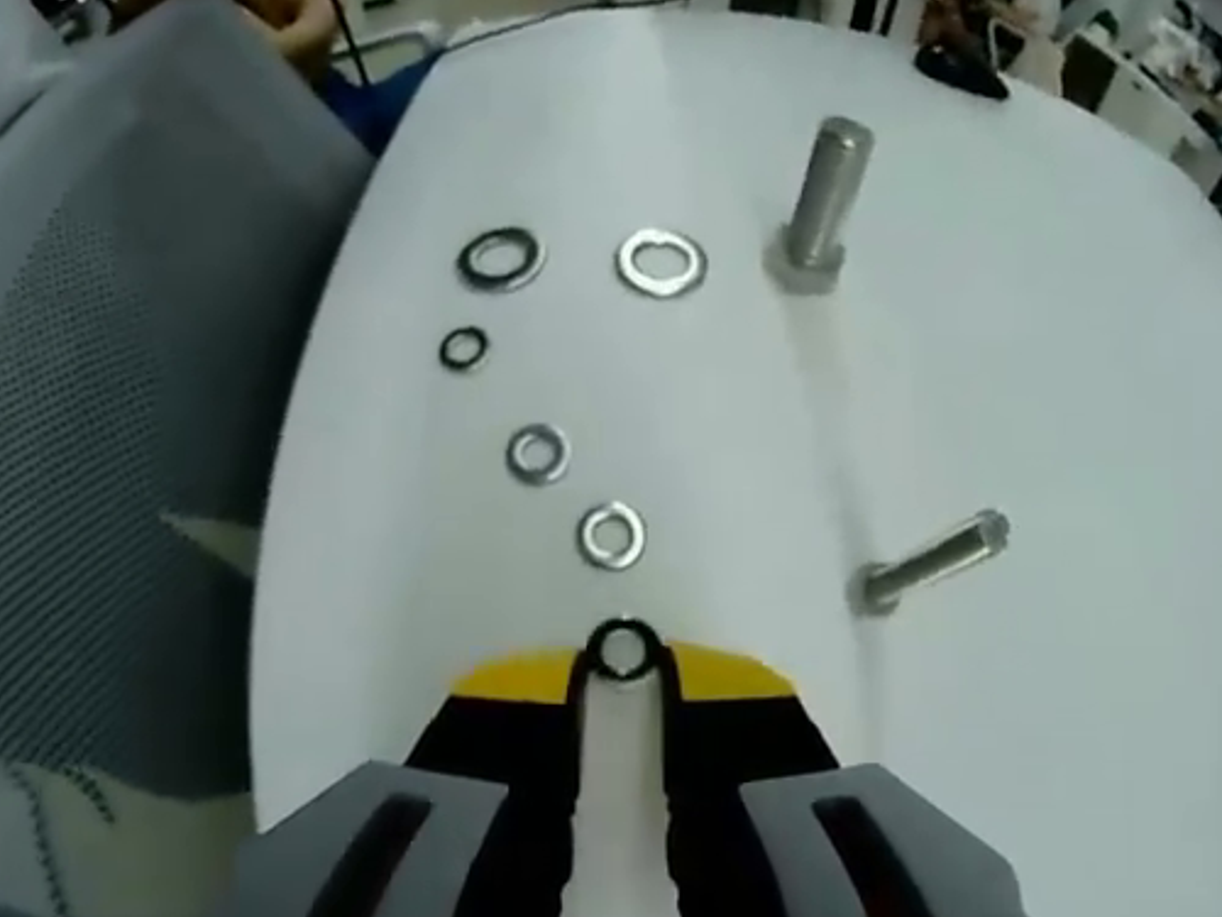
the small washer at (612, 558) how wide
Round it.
2 cm
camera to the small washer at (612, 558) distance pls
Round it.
14 cm
